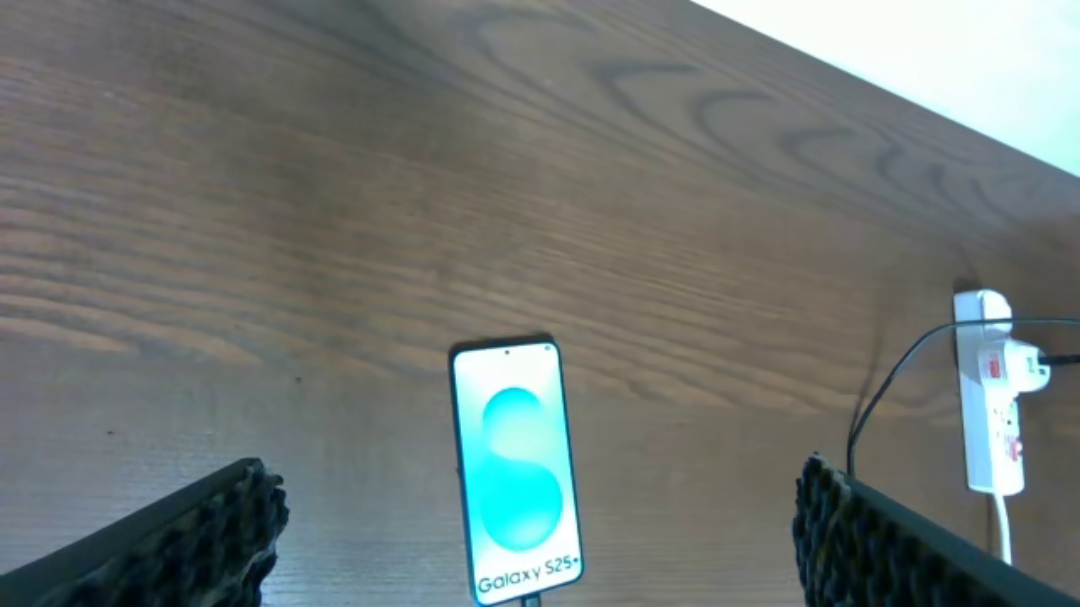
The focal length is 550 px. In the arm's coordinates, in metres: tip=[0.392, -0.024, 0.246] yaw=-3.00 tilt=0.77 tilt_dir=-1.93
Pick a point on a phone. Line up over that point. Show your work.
Phone: pixel (512, 422)
Going straight down, the gripper lands at: (358, 438)
Error right in the picture ≈ 0.092 m
Error up in the picture ≈ 0.009 m
Picture right, in the arm's axes = (cos(yaw), sin(yaw)) = (cos(-3.00), sin(-3.00)) = (-0.990, -0.141)
Picture up, in the arm's axes = (-sin(yaw), cos(yaw)) = (0.141, -0.990)
Move = error right × picture right + error up × picture up = 0.092 × (-0.990, -0.141) + 0.009 × (0.141, -0.990) = (-0.090, -0.022) m
Goal = tip + move = (0.392, -0.024) + (-0.090, -0.022) = (0.302, -0.046) m
Length of the move = √((-0.090)² + (-0.022)²) = 0.093 m
Lined up before moving (within 0.02 m)? 0.093 ≥ 0.02, so no
